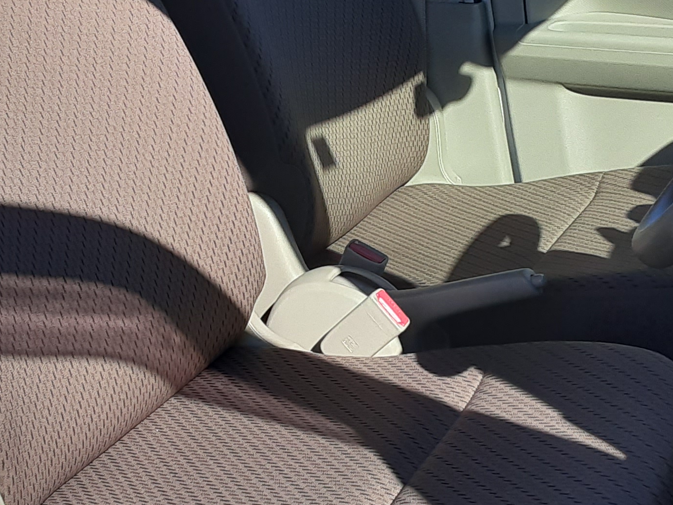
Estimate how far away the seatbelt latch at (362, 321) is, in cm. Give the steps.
Endpoints: (323, 353), (389, 295)
True size ≈ 9.5 cm
Size in the image = √((389 − 323)² + (353 − 295)²) = 88 px
Focal length ≈ 1240 px
Distance = focal length × true size ÷ size in the image = 1240 × 9.5 ÷ 88 = 133.9 cm
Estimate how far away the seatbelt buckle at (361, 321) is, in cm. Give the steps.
Endpoints: (323, 353), (390, 295)
True size ≈ 9.5 cm
Size in the image = √((390 − 323)² + (353 − 295)²) = 89 px
Distance = focal length × true size ÷ size in the image = 1240 × 9.5 ÷ 89 = 132.4 cm
